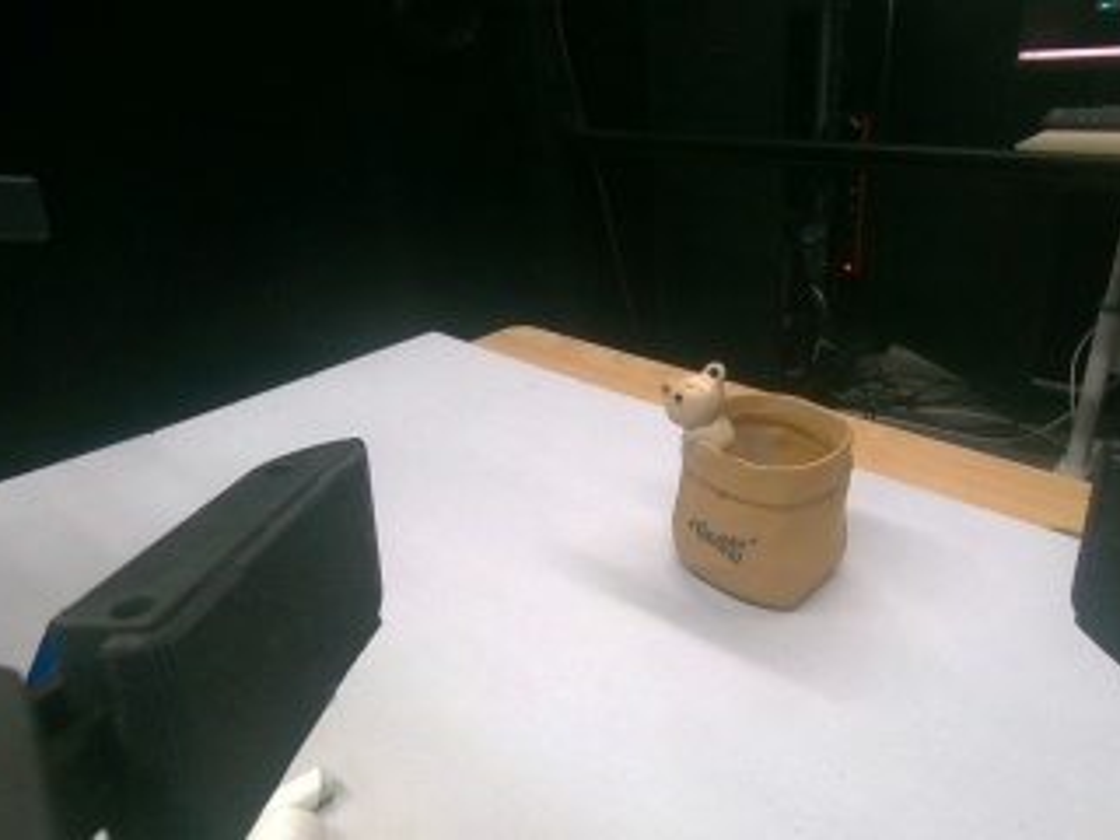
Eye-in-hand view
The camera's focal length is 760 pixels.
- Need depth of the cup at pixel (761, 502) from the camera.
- 326 mm
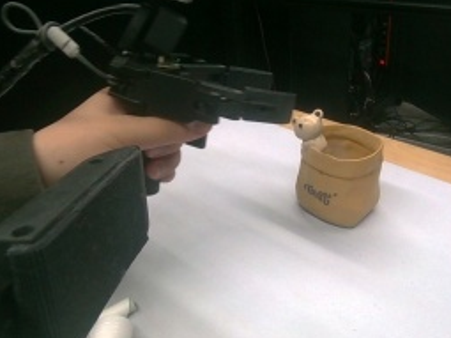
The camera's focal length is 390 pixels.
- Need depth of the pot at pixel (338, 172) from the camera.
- 345 mm
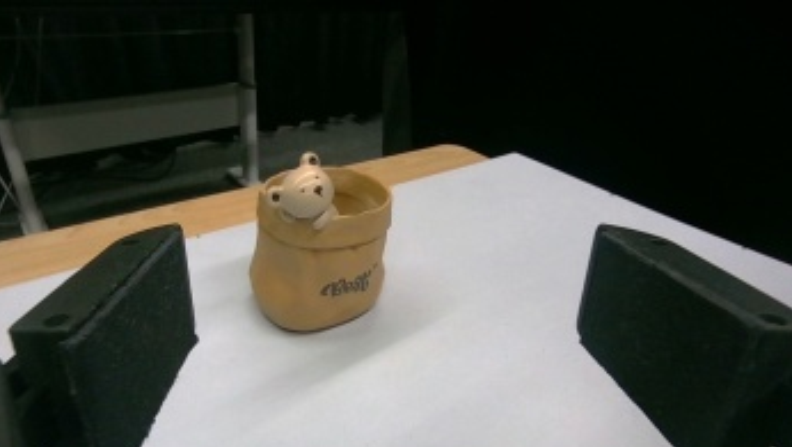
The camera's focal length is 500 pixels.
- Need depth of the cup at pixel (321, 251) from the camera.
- 272 mm
